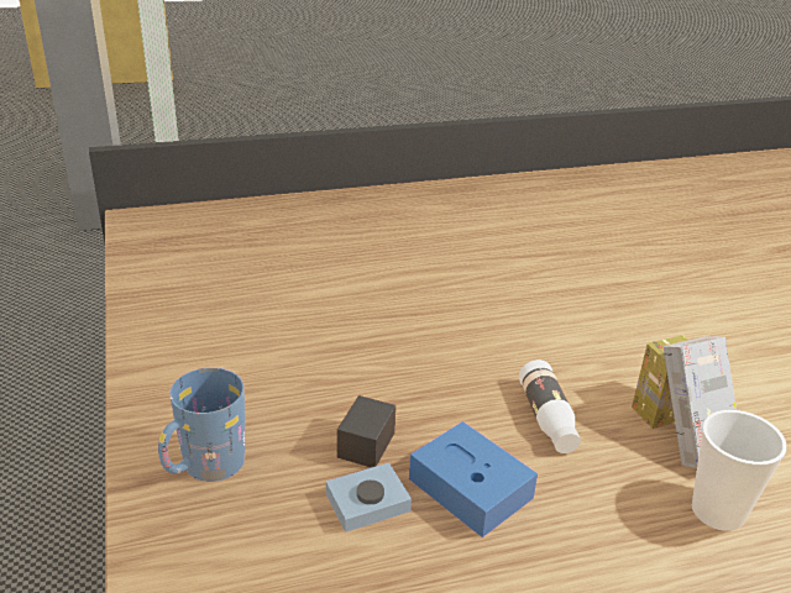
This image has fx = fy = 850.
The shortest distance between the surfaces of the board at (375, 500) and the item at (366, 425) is 14 millimeters.
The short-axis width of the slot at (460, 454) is 19 millimeters.
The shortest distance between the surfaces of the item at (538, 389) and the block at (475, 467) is 65 millimeters.
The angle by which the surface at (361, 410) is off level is 0°.
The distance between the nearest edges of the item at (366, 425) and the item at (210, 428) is 100 millimeters.
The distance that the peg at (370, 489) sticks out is 7 millimeters.
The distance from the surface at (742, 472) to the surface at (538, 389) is 259 millimeters.
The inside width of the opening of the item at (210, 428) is 74 millimeters.
